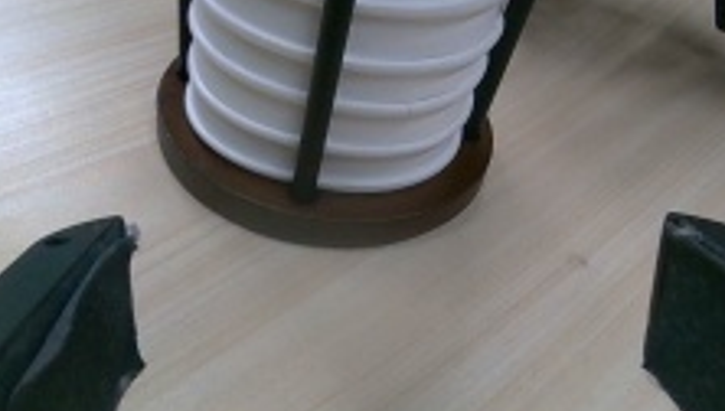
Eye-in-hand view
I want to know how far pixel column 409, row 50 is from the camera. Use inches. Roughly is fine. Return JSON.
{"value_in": 7}
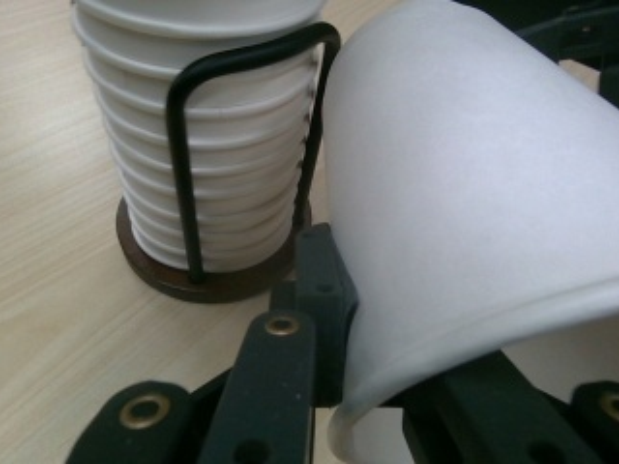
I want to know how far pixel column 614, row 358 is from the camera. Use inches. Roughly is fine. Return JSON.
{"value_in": 4}
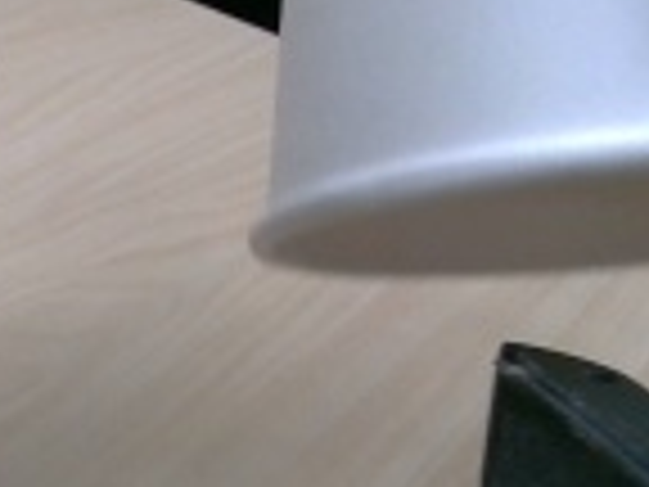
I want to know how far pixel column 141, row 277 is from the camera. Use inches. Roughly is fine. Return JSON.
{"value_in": 12}
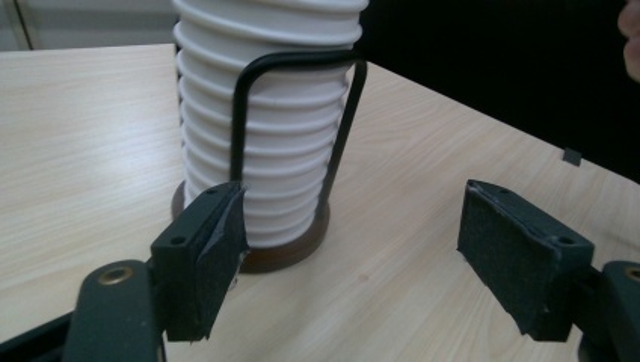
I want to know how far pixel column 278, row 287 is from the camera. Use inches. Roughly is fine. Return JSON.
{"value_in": 8}
